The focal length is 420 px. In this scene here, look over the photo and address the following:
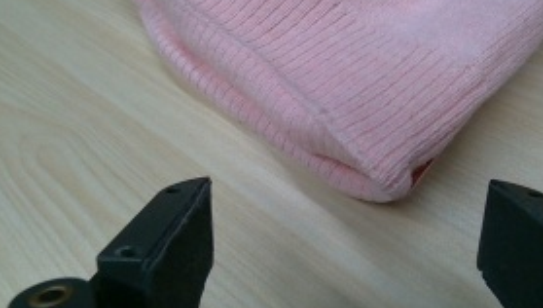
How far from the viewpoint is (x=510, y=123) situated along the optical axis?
0.14m

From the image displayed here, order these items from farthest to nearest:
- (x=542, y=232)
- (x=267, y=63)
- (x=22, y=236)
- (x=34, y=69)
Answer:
(x=34, y=69)
(x=22, y=236)
(x=267, y=63)
(x=542, y=232)

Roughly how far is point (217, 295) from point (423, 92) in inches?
3.56

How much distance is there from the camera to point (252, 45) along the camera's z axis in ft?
0.52

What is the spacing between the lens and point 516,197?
3.14 inches

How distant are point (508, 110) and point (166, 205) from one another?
11.9 centimetres

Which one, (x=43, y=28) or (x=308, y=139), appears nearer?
(x=308, y=139)

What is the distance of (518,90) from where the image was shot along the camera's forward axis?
142mm

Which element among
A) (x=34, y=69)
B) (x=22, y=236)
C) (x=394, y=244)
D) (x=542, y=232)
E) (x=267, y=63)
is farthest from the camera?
(x=34, y=69)

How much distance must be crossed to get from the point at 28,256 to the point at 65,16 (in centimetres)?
14.0

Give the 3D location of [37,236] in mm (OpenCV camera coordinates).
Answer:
(-90, 32, 170)

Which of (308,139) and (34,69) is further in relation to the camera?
(34,69)

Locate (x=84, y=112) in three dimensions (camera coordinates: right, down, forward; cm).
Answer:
(-8.4, -1.9, 20.0)

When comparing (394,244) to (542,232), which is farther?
(394,244)

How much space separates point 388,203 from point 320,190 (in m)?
0.02

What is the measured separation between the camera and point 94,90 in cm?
20.5

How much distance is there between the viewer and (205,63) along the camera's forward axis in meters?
0.18

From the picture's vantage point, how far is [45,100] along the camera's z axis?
0.694 ft

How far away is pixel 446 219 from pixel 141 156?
4.68 inches

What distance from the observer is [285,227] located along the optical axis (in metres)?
0.14

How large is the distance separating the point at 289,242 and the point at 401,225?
37mm

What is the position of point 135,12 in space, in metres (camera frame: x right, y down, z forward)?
(-0.070, -0.073, 0.228)

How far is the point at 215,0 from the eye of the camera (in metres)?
0.17
